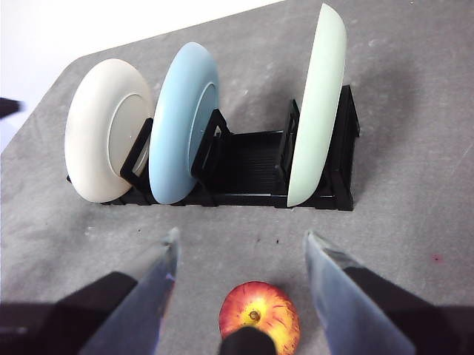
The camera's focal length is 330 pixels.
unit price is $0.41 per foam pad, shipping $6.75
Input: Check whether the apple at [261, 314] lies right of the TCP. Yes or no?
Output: Yes.
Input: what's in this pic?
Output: A black rack holding three plates, with a red apple-like fruit in front of it near the gripper.
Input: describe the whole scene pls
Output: A grey surface has a black rack on it with white, light blue and pale green plates standing upright. A round red and yellow fruit sits in front, between two blurry dark gripper fingers at the bottom of the view.
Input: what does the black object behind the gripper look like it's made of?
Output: Probably plastic
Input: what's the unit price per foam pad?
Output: $0.41
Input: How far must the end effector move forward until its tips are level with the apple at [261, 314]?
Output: 11 cm.
